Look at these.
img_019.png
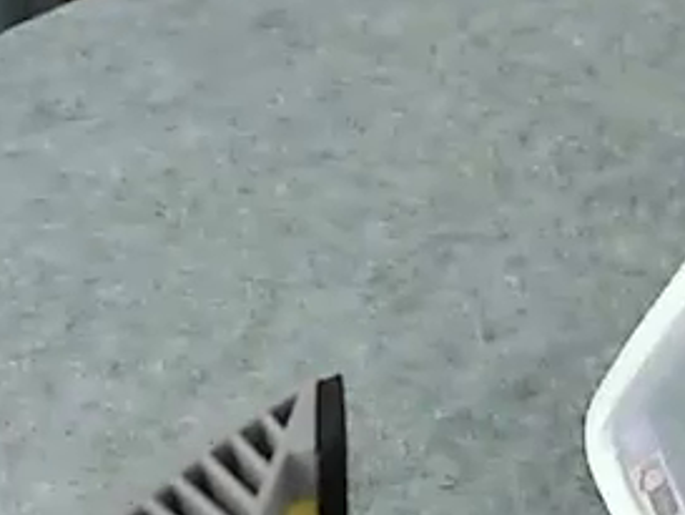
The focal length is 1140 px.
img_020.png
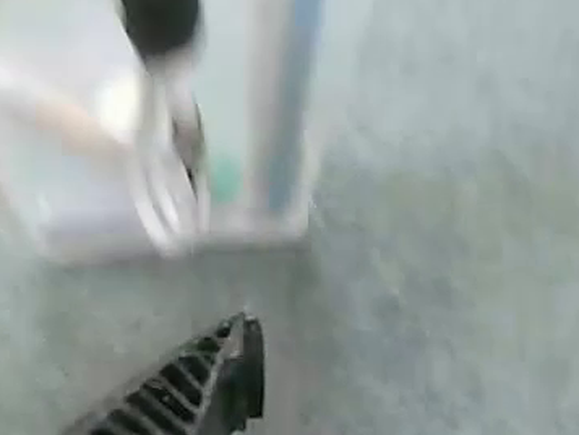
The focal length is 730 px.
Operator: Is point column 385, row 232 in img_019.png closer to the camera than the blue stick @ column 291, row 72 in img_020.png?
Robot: nope
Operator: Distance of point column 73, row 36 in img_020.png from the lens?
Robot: 19cm
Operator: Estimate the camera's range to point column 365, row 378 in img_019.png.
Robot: 40cm
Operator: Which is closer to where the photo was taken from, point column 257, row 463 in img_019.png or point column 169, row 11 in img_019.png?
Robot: point column 257, row 463 in img_019.png
